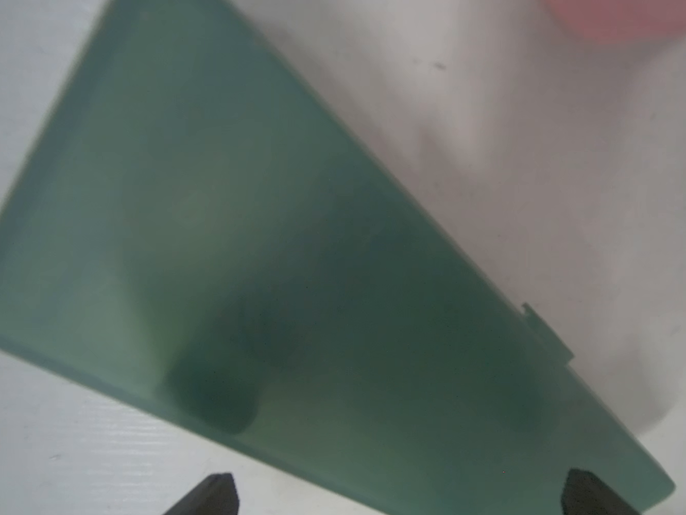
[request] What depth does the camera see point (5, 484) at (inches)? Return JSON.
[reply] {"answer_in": 4.8}
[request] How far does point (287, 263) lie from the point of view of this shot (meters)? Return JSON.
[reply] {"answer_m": 0.093}
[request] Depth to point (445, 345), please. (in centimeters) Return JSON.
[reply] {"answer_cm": 11.1}
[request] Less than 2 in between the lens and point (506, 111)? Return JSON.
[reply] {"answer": false}
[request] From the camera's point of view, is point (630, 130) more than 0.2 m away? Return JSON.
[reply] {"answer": false}
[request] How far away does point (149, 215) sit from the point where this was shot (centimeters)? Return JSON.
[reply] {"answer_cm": 8.2}
